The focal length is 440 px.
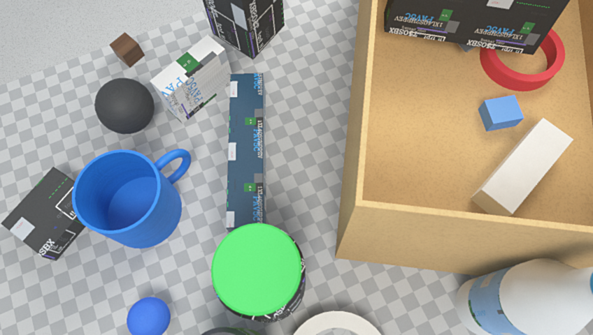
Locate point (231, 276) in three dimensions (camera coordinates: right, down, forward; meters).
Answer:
(-0.053, 0.088, 0.357)

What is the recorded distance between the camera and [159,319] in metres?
0.440

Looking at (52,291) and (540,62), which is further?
(540,62)

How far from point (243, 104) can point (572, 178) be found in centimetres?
39.4

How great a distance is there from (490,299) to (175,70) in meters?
0.395

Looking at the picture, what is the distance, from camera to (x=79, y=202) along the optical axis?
445 mm

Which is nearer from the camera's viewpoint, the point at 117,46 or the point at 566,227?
the point at 566,227

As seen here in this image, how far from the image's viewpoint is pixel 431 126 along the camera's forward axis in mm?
544

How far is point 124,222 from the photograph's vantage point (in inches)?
20.01

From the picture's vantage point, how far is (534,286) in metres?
0.326

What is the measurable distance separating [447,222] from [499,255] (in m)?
0.107

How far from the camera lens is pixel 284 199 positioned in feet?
1.700

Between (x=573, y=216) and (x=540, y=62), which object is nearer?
(x=573, y=216)

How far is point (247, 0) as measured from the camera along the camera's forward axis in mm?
489

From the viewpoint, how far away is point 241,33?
1.788 feet

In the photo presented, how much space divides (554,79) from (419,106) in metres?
0.179

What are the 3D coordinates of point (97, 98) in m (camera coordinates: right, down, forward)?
(-0.226, -0.078, 0.503)
